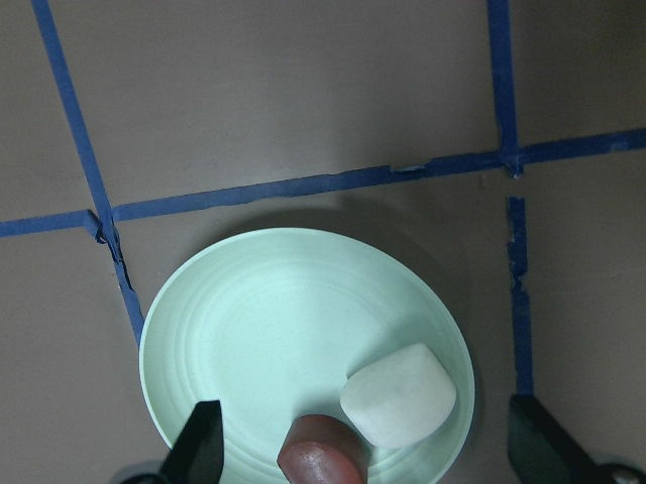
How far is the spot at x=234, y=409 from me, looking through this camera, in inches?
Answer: 12.1
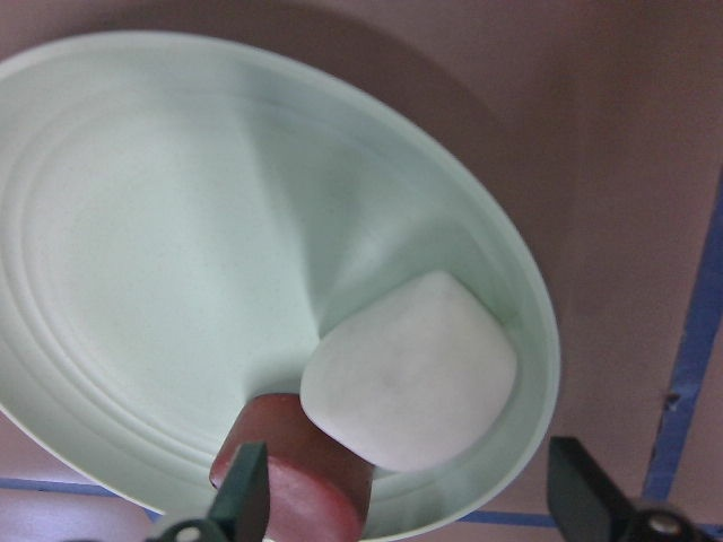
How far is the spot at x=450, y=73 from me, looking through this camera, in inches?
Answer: 5.1
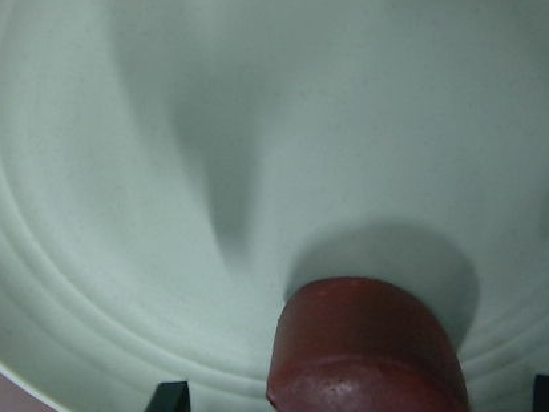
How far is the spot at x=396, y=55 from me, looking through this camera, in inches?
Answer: 5.1
